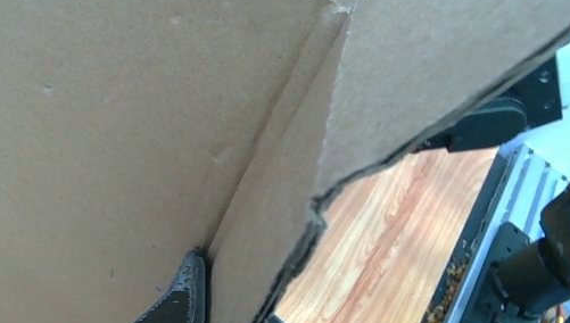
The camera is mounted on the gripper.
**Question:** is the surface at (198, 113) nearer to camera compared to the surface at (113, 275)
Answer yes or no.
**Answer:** Yes.

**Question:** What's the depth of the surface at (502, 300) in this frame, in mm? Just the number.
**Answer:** 518

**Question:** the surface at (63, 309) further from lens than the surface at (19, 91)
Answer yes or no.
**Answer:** Yes.

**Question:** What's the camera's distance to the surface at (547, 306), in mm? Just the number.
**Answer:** 507

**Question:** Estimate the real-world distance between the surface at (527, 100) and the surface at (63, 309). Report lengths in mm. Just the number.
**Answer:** 259

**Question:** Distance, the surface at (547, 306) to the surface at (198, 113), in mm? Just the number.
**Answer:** 504

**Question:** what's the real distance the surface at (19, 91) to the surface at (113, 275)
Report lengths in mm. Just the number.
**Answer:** 64

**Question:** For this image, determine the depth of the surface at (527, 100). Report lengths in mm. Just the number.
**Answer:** 289

